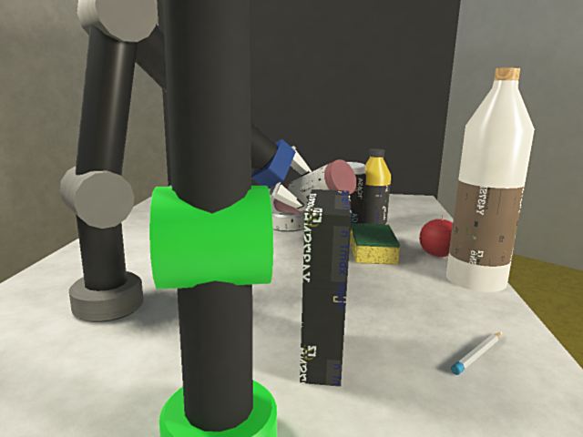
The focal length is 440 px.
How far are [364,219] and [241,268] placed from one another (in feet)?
2.093

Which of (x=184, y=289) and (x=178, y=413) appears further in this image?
(x=178, y=413)

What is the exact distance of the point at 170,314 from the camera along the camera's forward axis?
0.563 m

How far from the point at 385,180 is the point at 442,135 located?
0.397 meters

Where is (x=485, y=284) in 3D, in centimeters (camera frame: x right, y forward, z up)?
(28.2, 64.2, -9.6)

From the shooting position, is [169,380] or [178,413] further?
[169,380]

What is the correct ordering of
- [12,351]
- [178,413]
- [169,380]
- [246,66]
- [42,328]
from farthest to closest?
[42,328] → [12,351] → [169,380] → [178,413] → [246,66]

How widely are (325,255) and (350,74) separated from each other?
2.857ft

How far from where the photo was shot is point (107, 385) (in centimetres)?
42.9

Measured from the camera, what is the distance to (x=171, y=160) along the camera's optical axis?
28.9 cm

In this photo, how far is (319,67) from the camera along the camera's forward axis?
1.158 metres

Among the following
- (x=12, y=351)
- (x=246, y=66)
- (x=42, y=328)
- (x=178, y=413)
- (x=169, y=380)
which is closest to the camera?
(x=246, y=66)

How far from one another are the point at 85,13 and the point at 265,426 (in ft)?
1.520

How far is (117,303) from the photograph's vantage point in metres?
0.539

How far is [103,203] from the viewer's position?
1.667 ft

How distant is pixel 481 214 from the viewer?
24.34 inches

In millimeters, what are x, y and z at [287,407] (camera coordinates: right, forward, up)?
(-4, 405, -173)

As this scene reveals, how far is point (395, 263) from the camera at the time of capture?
736mm

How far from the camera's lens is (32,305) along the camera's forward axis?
579 millimetres

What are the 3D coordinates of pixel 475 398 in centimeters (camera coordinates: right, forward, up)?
(17.5, 42.2, -17.2)

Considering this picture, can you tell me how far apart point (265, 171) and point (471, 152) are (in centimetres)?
29.9

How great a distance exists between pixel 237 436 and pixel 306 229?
0.566 feet
